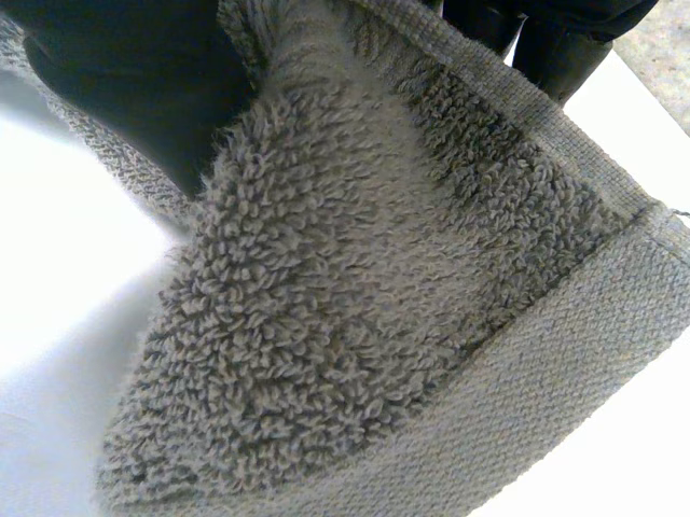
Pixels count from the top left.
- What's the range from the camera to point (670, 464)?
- 11.7 inches
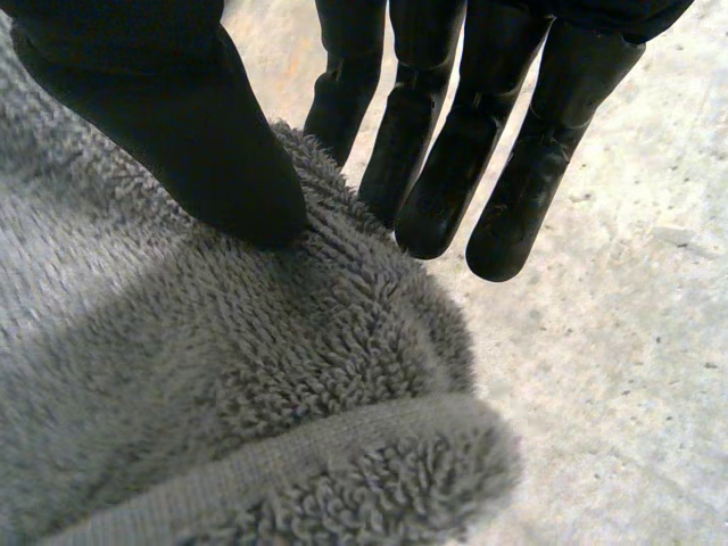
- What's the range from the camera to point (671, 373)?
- 21.0 inches
